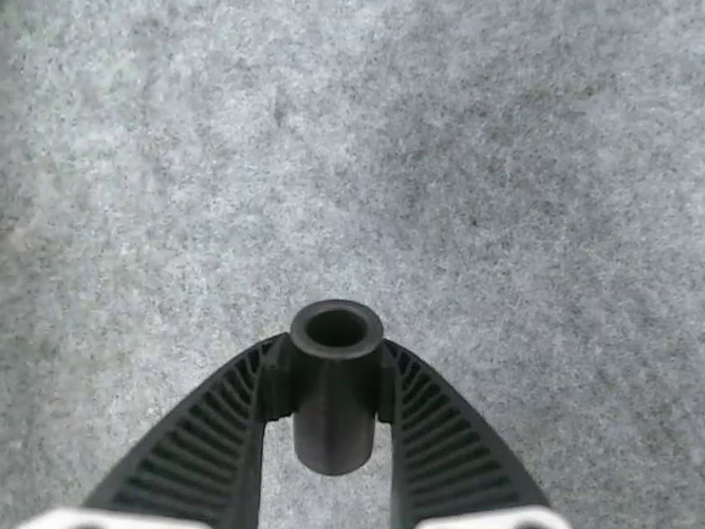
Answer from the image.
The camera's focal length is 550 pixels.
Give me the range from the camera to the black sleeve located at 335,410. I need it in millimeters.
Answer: It's roughly 120 mm from the lens.
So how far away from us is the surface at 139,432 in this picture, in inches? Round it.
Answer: Maybe 9 in.
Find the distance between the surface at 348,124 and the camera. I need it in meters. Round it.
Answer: Around 0.20 m.
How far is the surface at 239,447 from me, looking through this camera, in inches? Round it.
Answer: That's 4 in.
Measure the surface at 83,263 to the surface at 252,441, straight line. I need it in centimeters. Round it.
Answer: 16 cm
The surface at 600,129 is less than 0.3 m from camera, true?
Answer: Yes
